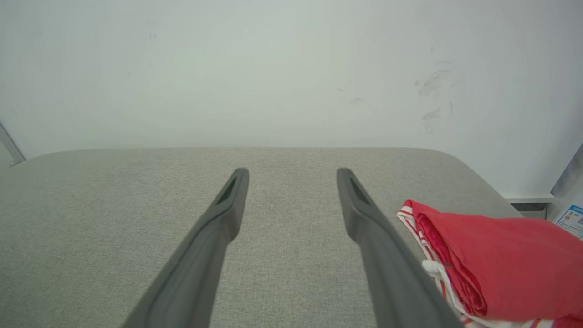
Looking at this photo, what's the depth of the spot near column 496, row 254, in centimetres? Digits only.
22.8

i need the depth for the surface at column 509, row 151
Use centimetres. Digits only.
67.2

I want to know how far the surface at column 333, row 165 is from the spot near column 496, row 254. Use centimetres. Digits only.
27.4

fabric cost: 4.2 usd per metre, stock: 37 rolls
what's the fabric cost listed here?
the fabric cost is listed as 4.2 usd per metre.

Depth difference? the surface at column 72, row 118 vs. the surface at column 64, row 58. Use centimetres. Digits only.
10.1

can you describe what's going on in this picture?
a gripper with two dark grey fingers is held open over a plain greyish surface with a white wall behind it. a folded or bunched red fabric item with some white on it sits at the right edge. the middle of the surface is empty.

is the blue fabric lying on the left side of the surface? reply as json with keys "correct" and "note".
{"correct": false, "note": "the fabric is mostly red, and it's on the right side"}

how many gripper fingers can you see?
there are two gripper fingers in view.

